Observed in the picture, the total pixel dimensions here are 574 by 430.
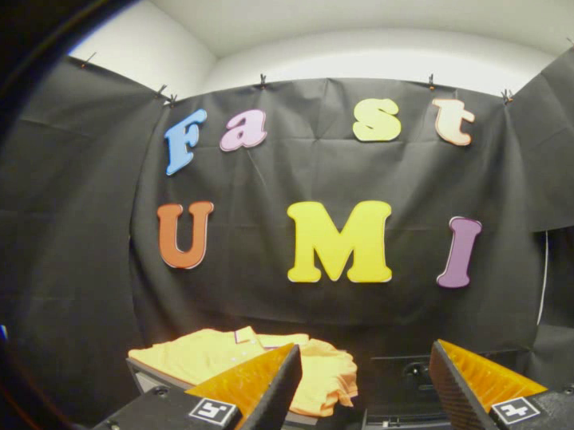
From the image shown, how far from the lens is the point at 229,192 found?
104.1 cm

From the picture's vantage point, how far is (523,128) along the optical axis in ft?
2.152

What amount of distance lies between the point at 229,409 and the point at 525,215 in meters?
1.075

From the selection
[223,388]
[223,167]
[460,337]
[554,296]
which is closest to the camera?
[223,388]

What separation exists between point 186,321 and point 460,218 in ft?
4.071

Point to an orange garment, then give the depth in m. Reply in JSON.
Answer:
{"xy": [322, 374], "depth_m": 0.372}

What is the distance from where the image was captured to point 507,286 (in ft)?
2.111

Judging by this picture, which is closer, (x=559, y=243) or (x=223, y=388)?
(x=223, y=388)

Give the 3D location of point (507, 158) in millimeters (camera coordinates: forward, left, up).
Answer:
(730, -841, 308)

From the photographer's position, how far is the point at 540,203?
56.6 cm

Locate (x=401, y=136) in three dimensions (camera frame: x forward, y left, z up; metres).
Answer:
(0.900, -0.419, 0.372)

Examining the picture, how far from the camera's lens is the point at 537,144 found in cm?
57.4

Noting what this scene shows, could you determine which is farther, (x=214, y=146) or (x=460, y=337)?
(x=214, y=146)

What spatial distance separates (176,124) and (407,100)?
114.7cm

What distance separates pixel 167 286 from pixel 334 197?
868 mm

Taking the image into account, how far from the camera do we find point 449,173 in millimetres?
808

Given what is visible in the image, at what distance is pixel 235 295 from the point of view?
960mm

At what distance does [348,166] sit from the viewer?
92.6 centimetres
